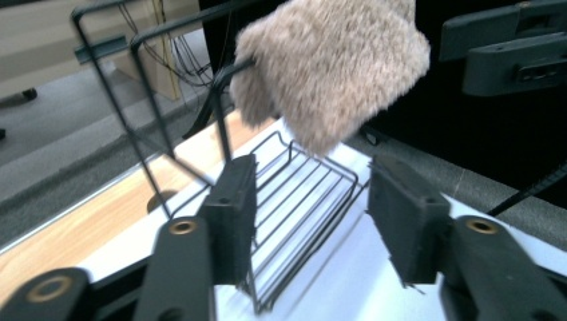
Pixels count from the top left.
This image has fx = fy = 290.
<question>Which is closer to the camera if you compare the point at [326, 220] and the point at [261, 154]?</question>
<answer>point at [326, 220]</answer>
<question>I want to know how far the rack near [294, 201] is from the camera. Give it in centimetres. Leave out the unit. Write 'n/a' for anything that's not in the picture.</question>
<answer>39.3</answer>
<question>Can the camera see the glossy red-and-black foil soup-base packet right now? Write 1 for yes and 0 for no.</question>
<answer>0</answer>
<question>Locate the towel and estimate the distance from the camera (centimetres). Write 'n/a' for anything that's not in the picture.</question>
<answer>[334, 66], 13.3 cm</answer>
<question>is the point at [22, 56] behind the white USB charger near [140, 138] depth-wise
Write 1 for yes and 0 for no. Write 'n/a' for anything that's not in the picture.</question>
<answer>n/a</answer>
